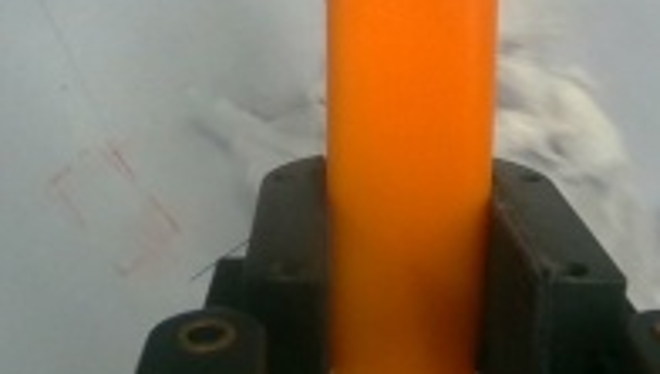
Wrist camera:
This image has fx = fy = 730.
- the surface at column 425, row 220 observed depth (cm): 9
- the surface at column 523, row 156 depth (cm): 24
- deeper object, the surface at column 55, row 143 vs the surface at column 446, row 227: surface at column 55, row 143
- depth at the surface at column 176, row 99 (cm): 25
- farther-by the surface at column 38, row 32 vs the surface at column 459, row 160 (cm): 18
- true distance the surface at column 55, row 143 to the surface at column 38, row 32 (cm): 5
